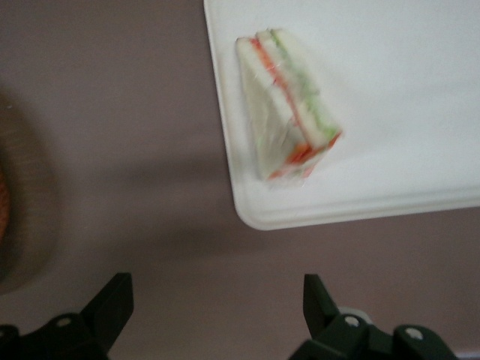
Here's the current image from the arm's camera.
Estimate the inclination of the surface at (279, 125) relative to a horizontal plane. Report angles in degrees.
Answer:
75°
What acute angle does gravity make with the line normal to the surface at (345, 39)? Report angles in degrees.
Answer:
0°
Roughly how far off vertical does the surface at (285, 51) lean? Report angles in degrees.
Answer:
79°
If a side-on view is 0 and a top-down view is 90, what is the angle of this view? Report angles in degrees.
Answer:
76°
